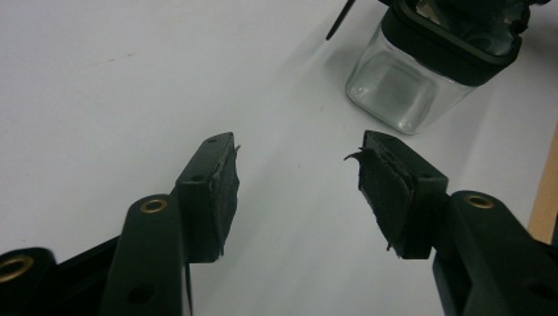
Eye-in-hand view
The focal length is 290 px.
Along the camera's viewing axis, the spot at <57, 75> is 206 mm out.
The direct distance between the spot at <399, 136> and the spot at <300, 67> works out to 100 mm.
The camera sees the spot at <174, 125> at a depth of 204 mm.
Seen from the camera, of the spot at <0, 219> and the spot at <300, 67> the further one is the spot at <300, 67>.
